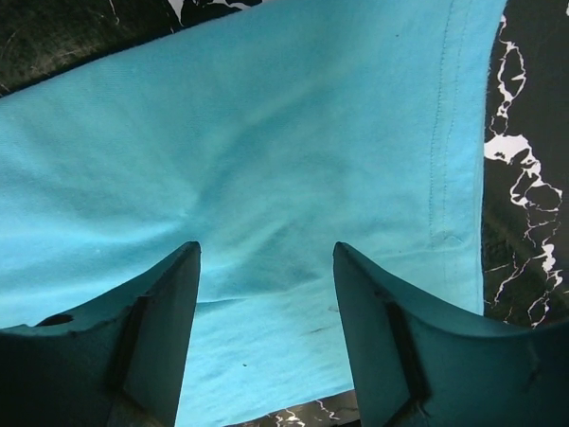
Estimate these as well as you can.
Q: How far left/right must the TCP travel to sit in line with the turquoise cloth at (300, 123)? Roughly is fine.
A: Just about 14 millimeters to the right.
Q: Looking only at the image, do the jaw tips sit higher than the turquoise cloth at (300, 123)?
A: No.
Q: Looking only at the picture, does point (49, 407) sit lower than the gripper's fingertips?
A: Yes.
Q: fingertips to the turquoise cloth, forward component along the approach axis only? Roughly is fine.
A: Around 40 millimeters to go.
